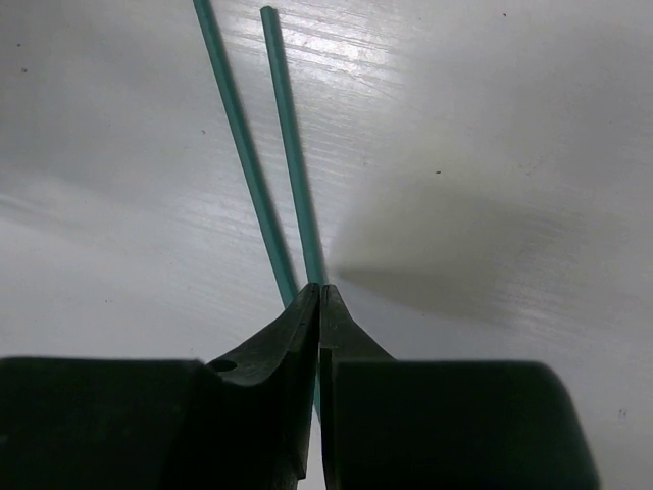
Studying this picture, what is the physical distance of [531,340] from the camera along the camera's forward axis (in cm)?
15.3

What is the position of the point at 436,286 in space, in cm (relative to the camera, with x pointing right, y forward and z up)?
(3.9, 15.3, -1.7)

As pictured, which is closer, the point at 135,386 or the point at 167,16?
the point at 135,386

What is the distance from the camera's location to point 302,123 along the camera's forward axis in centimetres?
14.2

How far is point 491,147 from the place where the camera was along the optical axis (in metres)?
0.131

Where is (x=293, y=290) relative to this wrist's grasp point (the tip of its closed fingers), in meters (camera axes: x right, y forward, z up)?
(-0.012, 0.018, -0.001)

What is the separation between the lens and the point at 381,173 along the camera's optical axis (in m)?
0.142

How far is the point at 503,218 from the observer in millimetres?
139

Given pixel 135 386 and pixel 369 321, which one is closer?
pixel 135 386

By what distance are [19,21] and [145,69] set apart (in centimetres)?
5.3

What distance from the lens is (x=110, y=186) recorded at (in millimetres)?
168

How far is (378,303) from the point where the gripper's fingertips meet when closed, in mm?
27

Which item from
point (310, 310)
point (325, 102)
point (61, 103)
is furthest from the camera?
point (61, 103)

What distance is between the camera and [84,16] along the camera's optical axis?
14.4 centimetres

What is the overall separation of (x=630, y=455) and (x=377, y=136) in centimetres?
16.5

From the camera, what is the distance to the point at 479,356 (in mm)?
161

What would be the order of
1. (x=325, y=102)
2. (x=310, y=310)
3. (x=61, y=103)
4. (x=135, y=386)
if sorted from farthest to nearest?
(x=61, y=103)
(x=325, y=102)
(x=310, y=310)
(x=135, y=386)

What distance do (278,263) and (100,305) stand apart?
0.326 ft

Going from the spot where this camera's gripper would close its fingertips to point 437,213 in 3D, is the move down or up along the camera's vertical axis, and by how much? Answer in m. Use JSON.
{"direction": "up", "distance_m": 0.029}

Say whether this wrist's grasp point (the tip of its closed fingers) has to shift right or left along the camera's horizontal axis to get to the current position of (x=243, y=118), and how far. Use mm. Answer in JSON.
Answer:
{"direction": "left", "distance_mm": 28}

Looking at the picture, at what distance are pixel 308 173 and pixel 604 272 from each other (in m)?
0.110

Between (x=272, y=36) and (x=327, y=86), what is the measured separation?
2.4 centimetres

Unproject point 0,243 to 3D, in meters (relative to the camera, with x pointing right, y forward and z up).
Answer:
(-0.164, 0.194, -0.001)

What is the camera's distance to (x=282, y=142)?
0.146 m

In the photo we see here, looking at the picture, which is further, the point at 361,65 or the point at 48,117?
the point at 48,117

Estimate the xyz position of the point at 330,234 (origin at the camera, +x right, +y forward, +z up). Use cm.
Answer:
(-0.2, 15.5, 0.3)

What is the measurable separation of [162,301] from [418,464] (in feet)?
0.588
